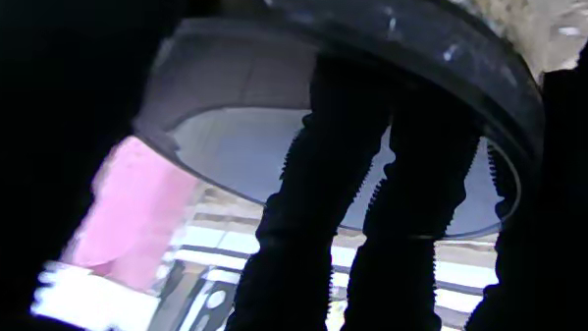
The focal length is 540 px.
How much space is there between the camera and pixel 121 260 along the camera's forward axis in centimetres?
39.4

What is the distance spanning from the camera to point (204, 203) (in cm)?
57.9

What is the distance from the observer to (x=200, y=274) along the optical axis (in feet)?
2.200

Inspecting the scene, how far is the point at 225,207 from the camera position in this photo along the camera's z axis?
0.567 m

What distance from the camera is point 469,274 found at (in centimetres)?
48.8

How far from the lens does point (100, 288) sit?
38.5 centimetres

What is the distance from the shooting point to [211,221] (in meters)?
0.686
